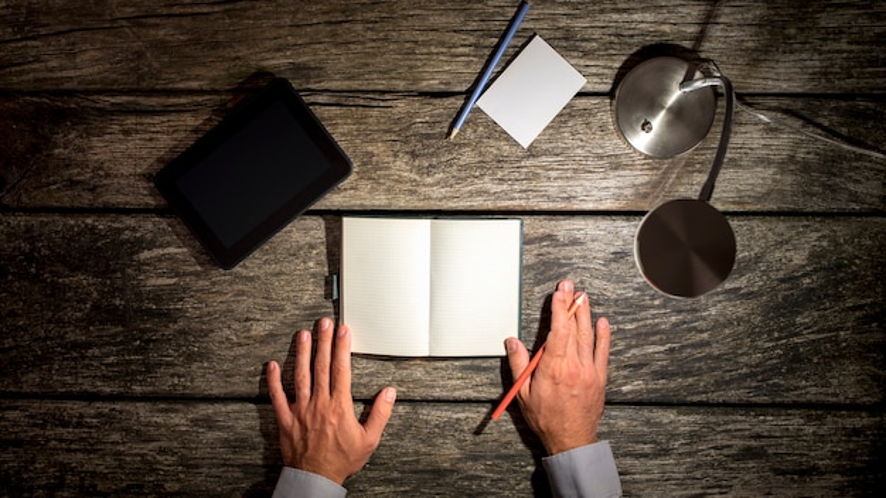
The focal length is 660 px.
The white index card — how wide is it in reality?
about 8.3 cm
The open notebook — how wide is it in reality?
about 21.4 cm
The lined notebook page seen at <387, 285> — how wide is it in reality?
about 10.6 cm
The black tablet — how wide is it in reality?
about 14.2 cm
Which item takes up more length in the real world, the black tablet or the lined notebook page seen at <387, 285>?
the black tablet
How long would the red pencil be if I held it up to a ruler?
about 18.5 cm
